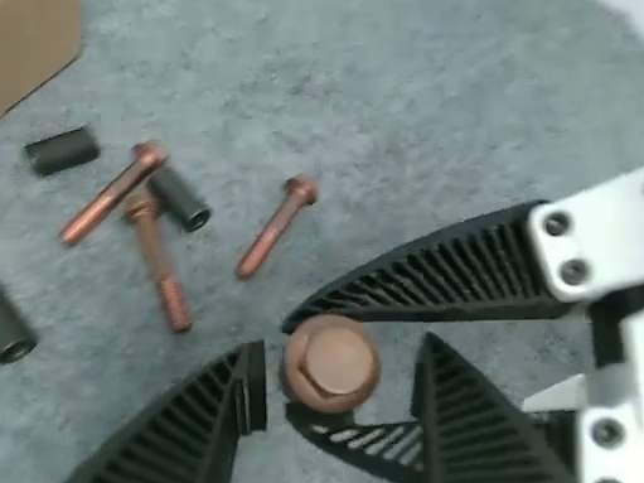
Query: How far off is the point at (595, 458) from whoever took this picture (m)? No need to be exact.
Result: 0.10 metres
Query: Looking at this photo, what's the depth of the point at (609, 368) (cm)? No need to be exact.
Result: 11 centimetres
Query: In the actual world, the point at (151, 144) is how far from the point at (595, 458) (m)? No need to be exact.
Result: 0.26 metres
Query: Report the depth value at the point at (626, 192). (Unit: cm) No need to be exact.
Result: 12 centimetres
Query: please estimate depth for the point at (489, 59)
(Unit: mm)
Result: 488 millimetres
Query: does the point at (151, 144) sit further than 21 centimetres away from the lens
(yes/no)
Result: yes
